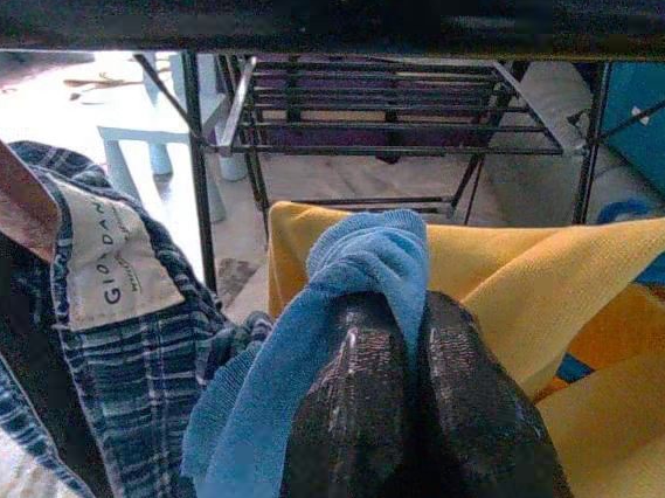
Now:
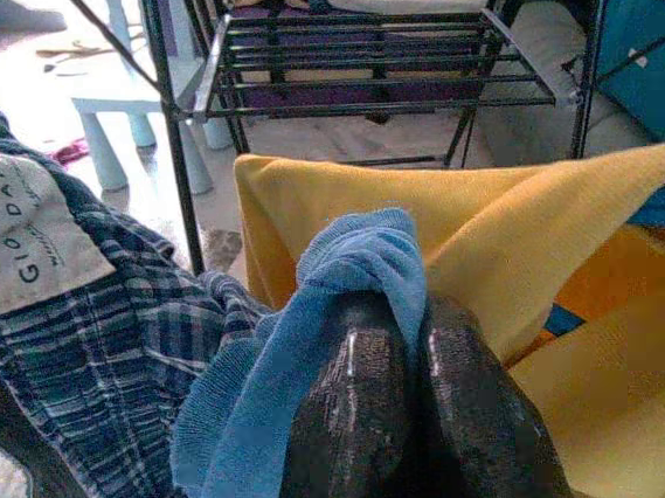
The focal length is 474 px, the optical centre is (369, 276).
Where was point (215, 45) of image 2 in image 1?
[242, 85]
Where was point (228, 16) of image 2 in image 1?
[254, 59]
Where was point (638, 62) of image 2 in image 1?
[642, 121]
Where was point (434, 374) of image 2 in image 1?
on the gripper
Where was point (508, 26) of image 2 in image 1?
[519, 80]
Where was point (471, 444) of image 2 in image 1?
on the gripper
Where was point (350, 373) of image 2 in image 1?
on the gripper
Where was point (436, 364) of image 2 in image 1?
on the gripper
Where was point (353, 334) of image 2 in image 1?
on the gripper
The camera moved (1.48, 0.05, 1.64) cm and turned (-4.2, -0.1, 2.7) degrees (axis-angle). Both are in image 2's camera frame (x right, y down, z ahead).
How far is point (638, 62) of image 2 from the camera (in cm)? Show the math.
In image 1: (642, 121)
Lens distortion: small
Corrected for the turn = (642, 121) rotated by (4.2, 0.1, -2.7) degrees = (642, 68)
Shift in y = 68 - 62 = 6 px, too small to triangulate
Depth: about 72.5 cm
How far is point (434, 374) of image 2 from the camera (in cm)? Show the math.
In image 1: it moves with the camera, so can't triangulate
Depth: about 6.6 cm
